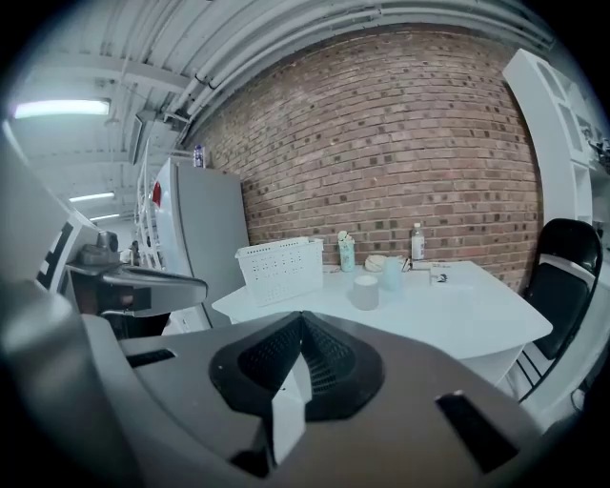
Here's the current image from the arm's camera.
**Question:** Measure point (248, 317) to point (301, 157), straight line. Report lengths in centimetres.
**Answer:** 92.9 centimetres.

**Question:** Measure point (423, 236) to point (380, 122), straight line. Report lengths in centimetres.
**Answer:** 65.9 centimetres.

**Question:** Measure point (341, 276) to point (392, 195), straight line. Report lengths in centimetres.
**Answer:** 50.4 centimetres.

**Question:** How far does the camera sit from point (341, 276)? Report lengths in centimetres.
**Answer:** 70.4 centimetres.

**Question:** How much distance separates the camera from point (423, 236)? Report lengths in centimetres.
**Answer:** 60.5 centimetres.

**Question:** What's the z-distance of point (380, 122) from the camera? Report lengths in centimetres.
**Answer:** 60.3 centimetres.

